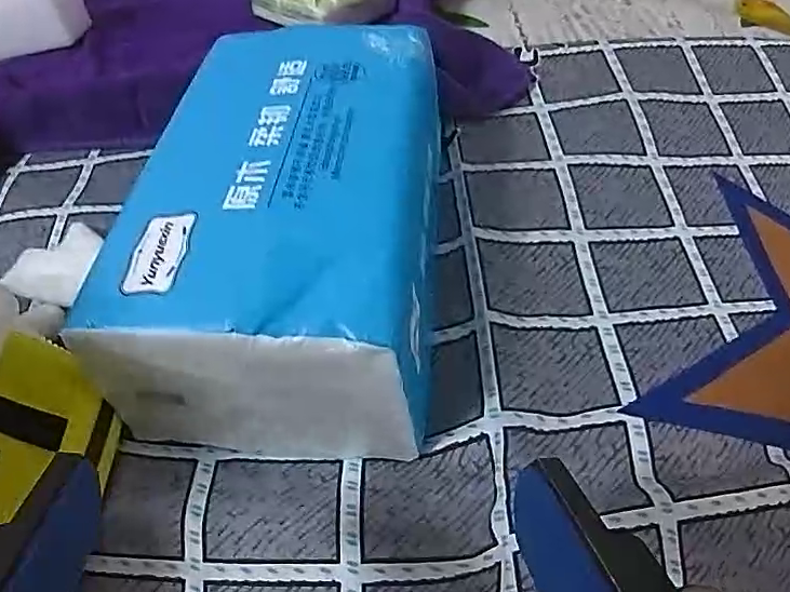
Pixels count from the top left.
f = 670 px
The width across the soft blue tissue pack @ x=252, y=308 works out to 0.089 m.
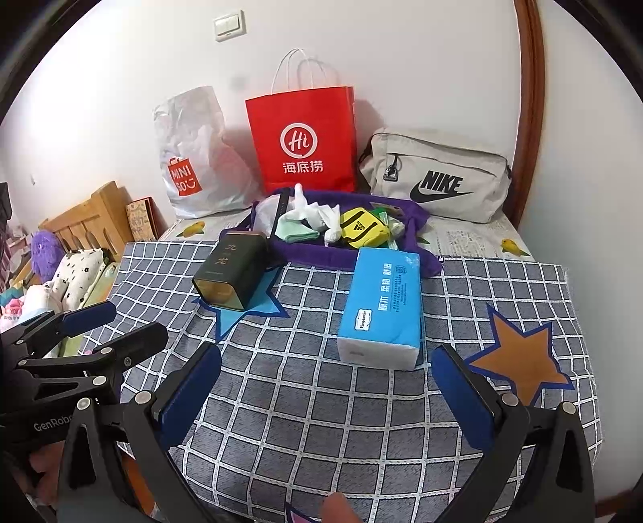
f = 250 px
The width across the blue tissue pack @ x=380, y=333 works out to 0.086 m.
